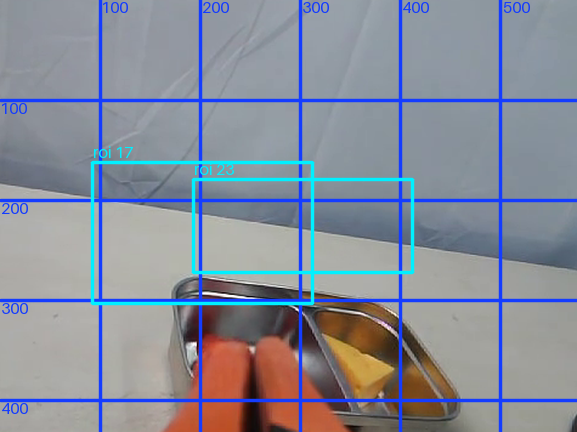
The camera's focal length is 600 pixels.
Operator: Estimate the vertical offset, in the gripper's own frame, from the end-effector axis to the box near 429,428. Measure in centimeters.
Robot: down: 22.1 cm
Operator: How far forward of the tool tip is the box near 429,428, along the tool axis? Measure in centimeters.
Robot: 25.8 cm
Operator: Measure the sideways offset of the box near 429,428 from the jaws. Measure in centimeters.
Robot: right: 13.3 cm
